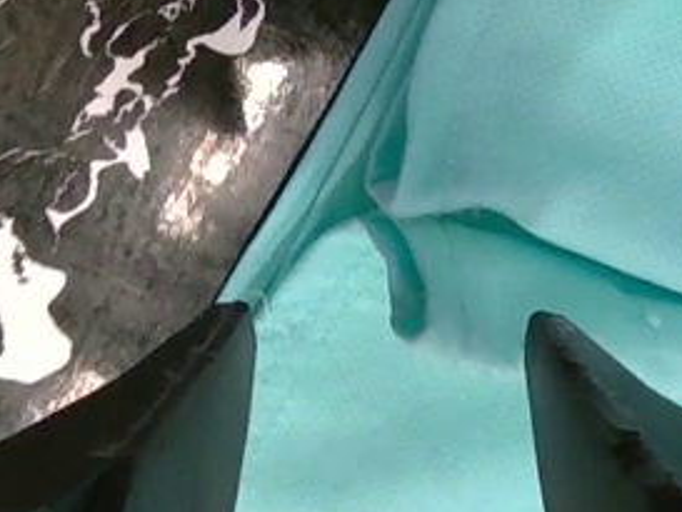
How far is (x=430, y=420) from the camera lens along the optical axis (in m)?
0.207

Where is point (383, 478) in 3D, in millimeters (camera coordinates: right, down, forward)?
(9, 48, 212)

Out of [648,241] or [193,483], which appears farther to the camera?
[648,241]

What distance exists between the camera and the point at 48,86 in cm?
16.1

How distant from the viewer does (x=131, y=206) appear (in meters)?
0.177

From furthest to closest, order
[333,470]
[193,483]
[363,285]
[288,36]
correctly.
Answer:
[333,470] → [363,285] → [288,36] → [193,483]

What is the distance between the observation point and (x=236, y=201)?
178mm

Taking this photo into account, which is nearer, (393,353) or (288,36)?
(288,36)

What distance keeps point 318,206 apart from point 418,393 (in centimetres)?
4.8

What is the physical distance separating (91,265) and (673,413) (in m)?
0.116

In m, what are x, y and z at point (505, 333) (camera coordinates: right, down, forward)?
(0.031, 0.015, 0.183)

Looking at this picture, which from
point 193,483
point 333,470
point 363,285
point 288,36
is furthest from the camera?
point 333,470

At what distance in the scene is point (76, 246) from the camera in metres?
0.181

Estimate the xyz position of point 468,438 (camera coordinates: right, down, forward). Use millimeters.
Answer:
(28, 39, 211)

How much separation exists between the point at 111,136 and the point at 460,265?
0.066 m

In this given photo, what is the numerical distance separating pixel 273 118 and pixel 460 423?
0.080 meters

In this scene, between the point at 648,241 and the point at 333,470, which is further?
the point at 333,470

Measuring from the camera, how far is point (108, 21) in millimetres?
155

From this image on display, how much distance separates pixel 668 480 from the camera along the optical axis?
0.275 feet

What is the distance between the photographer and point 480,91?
168 millimetres

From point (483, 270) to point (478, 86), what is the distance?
34 millimetres

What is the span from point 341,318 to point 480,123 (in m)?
0.047

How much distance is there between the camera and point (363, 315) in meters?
0.189
